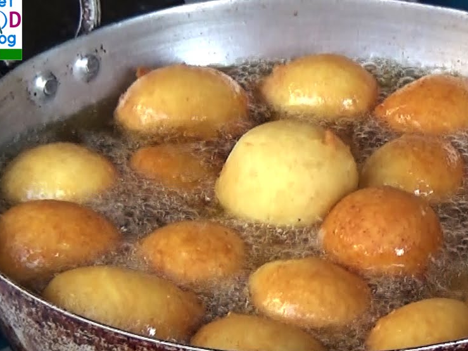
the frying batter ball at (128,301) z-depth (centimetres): 53.8
